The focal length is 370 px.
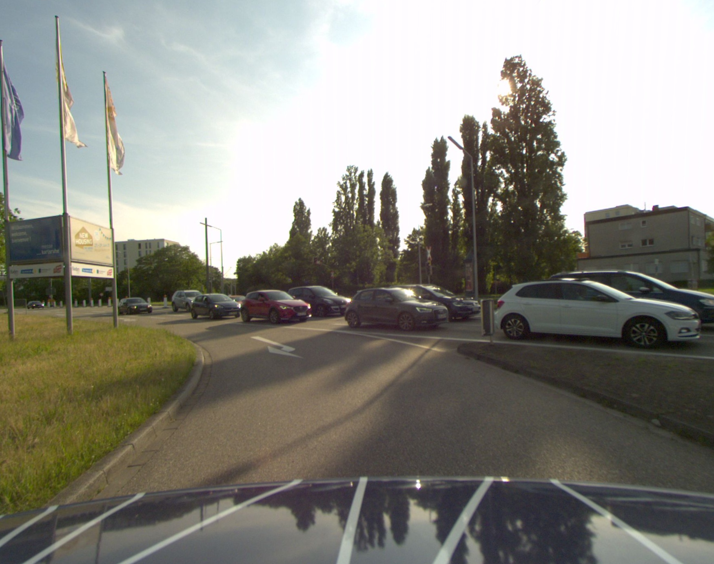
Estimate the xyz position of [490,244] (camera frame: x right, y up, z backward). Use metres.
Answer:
(18.71, 5.15, -51.59)

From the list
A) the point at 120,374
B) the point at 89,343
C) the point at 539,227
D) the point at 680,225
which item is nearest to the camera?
the point at 120,374

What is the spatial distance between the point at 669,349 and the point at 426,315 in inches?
233

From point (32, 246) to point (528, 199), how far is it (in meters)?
44.6

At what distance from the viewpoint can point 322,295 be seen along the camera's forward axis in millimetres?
21057

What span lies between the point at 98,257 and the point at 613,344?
17.4 m

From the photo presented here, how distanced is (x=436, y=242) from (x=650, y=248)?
3248cm

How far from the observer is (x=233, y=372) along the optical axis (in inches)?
309

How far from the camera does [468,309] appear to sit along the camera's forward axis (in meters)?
13.7

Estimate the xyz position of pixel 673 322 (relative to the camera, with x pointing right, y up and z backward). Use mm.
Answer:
(6114, -783, -7019)

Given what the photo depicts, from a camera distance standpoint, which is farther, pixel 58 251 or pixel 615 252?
pixel 615 252

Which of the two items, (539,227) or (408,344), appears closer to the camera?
(408,344)

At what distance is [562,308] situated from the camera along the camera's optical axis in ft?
26.9

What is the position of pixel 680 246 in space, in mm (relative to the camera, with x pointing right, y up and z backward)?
(47535, 5093, -53638)

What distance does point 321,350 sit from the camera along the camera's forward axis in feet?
32.6

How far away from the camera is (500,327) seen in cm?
920

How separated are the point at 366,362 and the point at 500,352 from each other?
2.85m

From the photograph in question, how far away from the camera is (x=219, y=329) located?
16.4 meters

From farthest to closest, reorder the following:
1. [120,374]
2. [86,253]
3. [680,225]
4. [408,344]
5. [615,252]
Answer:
[615,252] → [680,225] → [86,253] → [408,344] → [120,374]

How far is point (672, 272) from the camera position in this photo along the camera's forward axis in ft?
175

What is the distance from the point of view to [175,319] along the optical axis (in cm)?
2442

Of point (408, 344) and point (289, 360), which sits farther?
point (408, 344)

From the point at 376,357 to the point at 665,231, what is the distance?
217 ft
